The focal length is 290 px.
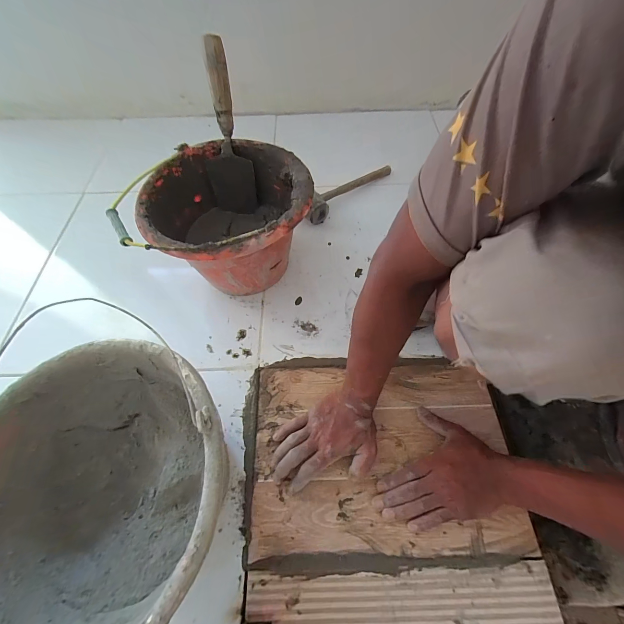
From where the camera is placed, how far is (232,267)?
502 mm

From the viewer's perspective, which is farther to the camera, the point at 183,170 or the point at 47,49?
the point at 47,49

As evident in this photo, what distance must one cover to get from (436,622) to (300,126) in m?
1.23

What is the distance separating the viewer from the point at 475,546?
0.40 meters

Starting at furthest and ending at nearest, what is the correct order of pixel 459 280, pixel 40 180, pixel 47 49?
pixel 40 180 → pixel 47 49 → pixel 459 280

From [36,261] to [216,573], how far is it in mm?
2181

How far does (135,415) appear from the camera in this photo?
415 millimetres

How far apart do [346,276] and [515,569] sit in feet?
1.71

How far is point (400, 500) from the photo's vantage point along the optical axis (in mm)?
418

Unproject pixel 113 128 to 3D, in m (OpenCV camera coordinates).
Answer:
(-0.682, -0.631, 1.013)

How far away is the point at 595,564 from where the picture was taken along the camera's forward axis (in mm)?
426

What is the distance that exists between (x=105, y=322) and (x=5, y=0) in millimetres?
1545

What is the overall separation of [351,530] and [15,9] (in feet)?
4.09

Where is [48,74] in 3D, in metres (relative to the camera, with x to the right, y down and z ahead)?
(-0.732, -0.659, 0.819)

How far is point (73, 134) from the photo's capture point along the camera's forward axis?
101.8cm

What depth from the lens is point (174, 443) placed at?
37.2 cm

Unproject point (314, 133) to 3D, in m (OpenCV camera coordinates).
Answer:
(0.010, -0.643, 1.063)

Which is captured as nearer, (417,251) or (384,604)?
(417,251)

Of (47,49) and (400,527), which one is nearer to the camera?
(400,527)

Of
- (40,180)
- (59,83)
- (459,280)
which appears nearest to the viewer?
(459,280)

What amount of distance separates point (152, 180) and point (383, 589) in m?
0.70

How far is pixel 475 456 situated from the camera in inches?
16.52

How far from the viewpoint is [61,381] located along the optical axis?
35.3cm
